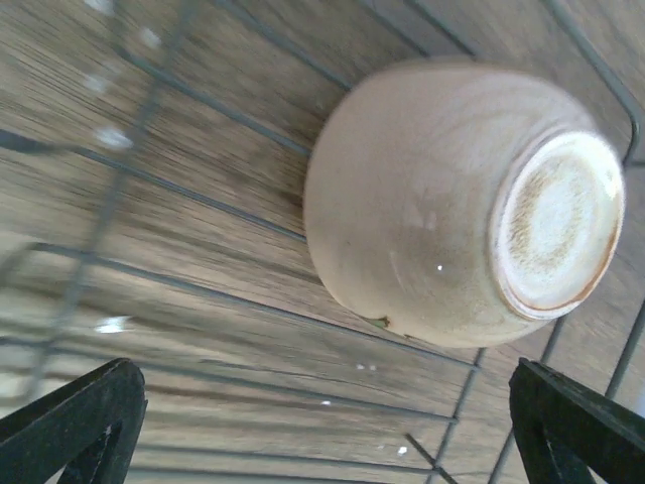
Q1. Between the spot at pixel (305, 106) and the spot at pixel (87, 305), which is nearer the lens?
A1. The spot at pixel (87, 305).

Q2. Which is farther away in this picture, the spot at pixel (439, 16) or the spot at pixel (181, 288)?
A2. The spot at pixel (439, 16).

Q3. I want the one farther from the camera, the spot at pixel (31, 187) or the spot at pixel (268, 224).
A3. The spot at pixel (268, 224).

